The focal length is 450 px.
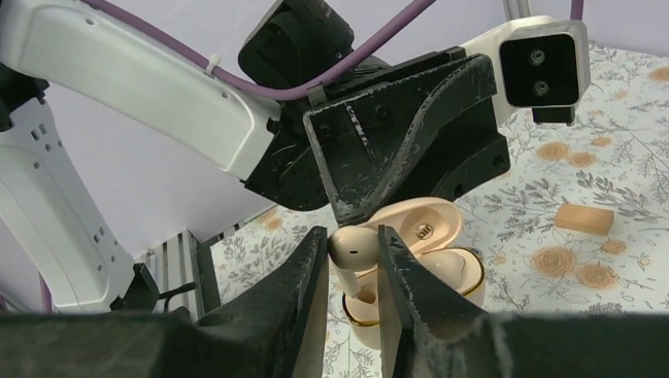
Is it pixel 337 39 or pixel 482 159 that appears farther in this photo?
pixel 337 39

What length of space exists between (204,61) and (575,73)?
235mm

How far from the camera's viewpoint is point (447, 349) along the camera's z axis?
0.136 ft

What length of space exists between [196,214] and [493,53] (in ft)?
2.133

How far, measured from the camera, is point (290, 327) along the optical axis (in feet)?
0.237

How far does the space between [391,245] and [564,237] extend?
38.8 centimetres

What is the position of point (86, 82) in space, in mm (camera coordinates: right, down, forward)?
(-163, -70, 297)

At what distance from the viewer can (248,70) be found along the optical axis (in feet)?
0.999

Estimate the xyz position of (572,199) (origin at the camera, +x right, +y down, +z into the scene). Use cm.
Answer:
(26.1, 1.1, 47.5)

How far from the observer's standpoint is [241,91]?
1.021ft

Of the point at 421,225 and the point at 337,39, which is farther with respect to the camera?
the point at 337,39

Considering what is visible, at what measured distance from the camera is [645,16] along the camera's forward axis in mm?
606

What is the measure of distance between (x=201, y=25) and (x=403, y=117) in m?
0.540

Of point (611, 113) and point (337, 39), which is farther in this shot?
point (611, 113)

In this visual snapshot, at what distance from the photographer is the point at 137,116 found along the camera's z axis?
1.014 ft

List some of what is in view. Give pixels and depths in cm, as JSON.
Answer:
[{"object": "tan block", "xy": [583, 218], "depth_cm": 43.7}]

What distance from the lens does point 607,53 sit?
26.43 inches

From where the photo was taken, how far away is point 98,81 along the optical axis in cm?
29.7
